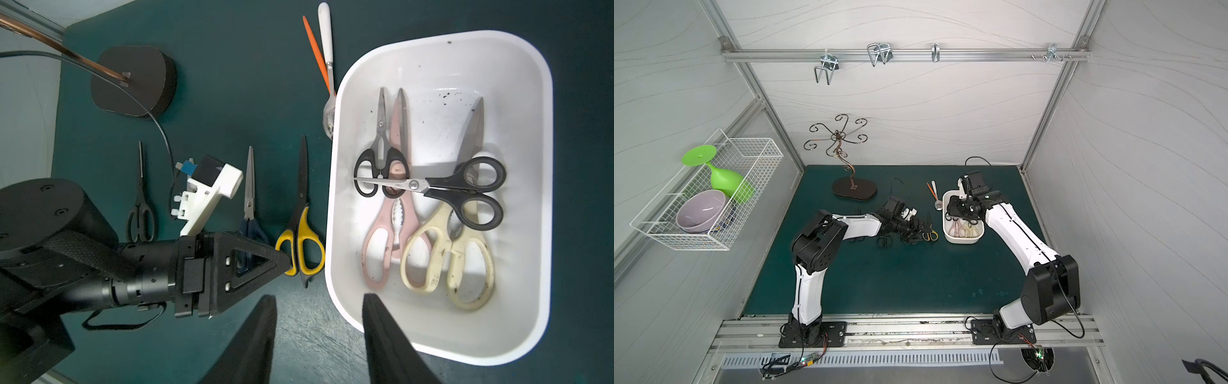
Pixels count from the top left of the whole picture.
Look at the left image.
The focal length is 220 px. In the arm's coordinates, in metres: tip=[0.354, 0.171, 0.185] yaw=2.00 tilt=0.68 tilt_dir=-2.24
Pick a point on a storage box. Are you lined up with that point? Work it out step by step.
Storage box: pixel (538, 232)
Going straight down, the gripper lands at: (364, 254)
Gap right in the image ~ 0.131 m
Gap up in the image ~ 0.030 m
Image right, in the arm's axes = (cos(yaw), sin(yaw)) = (cos(2.00), sin(2.00)) = (-0.416, 0.909)
Image up, in the arm's axes = (-sin(yaw), cos(yaw)) = (-0.909, -0.416)
Move = gap right * image right + gap up * image up = 0.131 * (-0.416, 0.909) + 0.030 * (-0.909, -0.416) = (-0.082, 0.107) m
Goal = tip + move = (0.354, 0.171) + (-0.082, 0.107) = (0.272, 0.278) m
Distance to move = sqrt((-0.082)**2 + 0.107**2) = 0.135 m
Lined up (within 0.02 m)? 0.135 >= 0.02, so no
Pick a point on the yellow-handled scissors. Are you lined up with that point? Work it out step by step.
Yellow-handled scissors: pixel (300, 239)
Going straight down, the gripper lands at: (364, 254)
Gap right in the image ~ -0.081 m
Gap up in the image ~ 0.013 m
Image right, in the arm's axes = (cos(yaw), sin(yaw)) = (cos(2.00), sin(2.00)) = (-0.416, 0.909)
Image up, in the arm's axes = (-sin(yaw), cos(yaw)) = (-0.909, -0.416)
Move = gap right * image right + gap up * image up = -0.081 * (-0.416, 0.909) + 0.013 * (-0.909, -0.416) = (0.022, -0.079) m
Goal = tip + move = (0.354, 0.171) + (0.022, -0.079) = (0.376, 0.092) m
Distance to move = sqrt(0.022**2 + (-0.079)**2) = 0.082 m
Lined up (within 0.02 m)? 0.082 >= 0.02, so no
